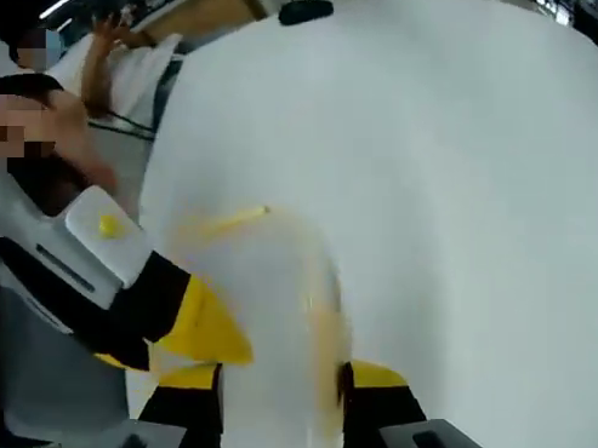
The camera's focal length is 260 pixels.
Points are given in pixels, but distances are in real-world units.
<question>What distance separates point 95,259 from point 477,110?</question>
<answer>Looks like 31.6 cm.</answer>
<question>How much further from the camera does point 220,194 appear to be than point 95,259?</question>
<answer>By about 19.5 cm.</answer>
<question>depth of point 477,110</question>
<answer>Depth: 20.3 cm.</answer>
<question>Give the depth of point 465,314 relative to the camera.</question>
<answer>15.1 cm.</answer>
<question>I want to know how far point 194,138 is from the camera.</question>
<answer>It's about 30.3 cm away.</answer>
